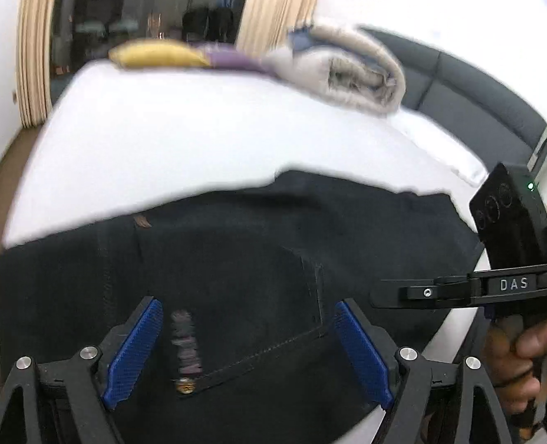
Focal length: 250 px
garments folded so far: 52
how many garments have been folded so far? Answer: 52 garments
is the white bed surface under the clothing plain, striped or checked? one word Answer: Plain
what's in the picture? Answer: A bedroom view with dark trousers spread on a white bed, bundled bedding and a yellow item further back, and gripper jaws with a hand in the foreground.
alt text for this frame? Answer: Black trousers laid out on a white bed, seen past a gripper with blue pads.
Are the camera and point (62,68) separated by more than 90cm? Answer: Yes.
The bed at (190,132) closer than point (318,155)? Answer: Yes.
